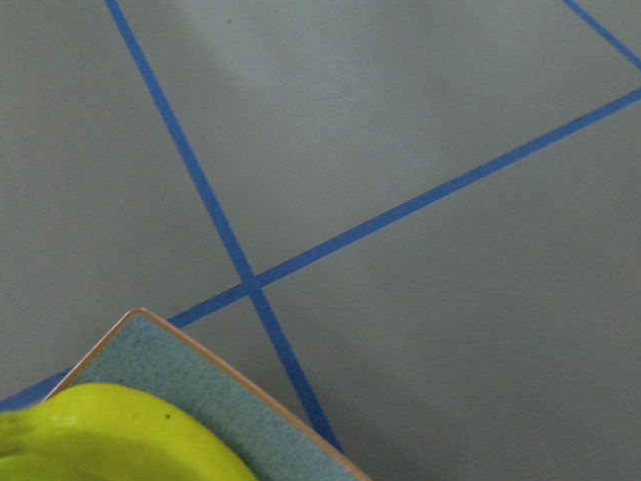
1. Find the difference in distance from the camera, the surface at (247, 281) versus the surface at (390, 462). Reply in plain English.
The surface at (247, 281) is farther by 0.048 m.
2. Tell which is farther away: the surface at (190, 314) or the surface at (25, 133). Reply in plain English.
The surface at (25, 133) is further.
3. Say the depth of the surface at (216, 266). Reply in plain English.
I'd say 0.346 m.
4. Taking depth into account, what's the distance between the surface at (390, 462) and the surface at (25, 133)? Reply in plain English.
Around 0.382 m, point to point.
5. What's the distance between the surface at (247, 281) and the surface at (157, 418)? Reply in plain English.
~0.136 m
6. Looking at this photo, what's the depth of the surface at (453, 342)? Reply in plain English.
The camera is 0.328 m from the surface at (453, 342).
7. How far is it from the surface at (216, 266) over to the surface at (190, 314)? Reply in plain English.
It's about 0.040 m.
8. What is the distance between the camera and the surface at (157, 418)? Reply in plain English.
Looks like 0.220 m.
